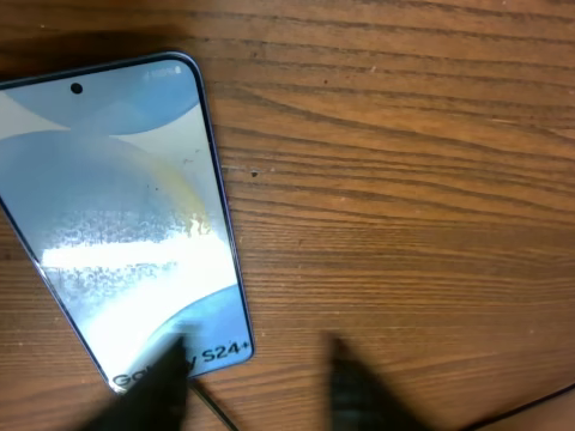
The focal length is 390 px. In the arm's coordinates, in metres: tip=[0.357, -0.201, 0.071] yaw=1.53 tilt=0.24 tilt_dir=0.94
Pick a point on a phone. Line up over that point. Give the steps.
Phone: at (88, 139)
Going straight down, the gripper lands at: (226, 204)
Gap right in the image ≈ -0.044 m
Gap up in the image ≈ 0.031 m
Image right, in the arm's axes = (cos(yaw), sin(yaw)) = (cos(1.53), sin(1.53)) = (0.041, 0.999)
Image up, in the arm's axes = (-sin(yaw), cos(yaw)) = (-0.999, 0.041)
Move = gap right × image right + gap up × image up = -0.044 × (0.041, 0.999) + 0.031 × (-0.999, 0.041) = (-0.033, -0.043) m
New position = tip + move = (0.357, -0.201) + (-0.033, -0.043) = (0.324, -0.244) m
Distance to move = √((-0.033)² + (-0.043)²) = 0.054 m
Lined up before the move (within 0.02 m)? 0.054 ≥ 0.02, so no
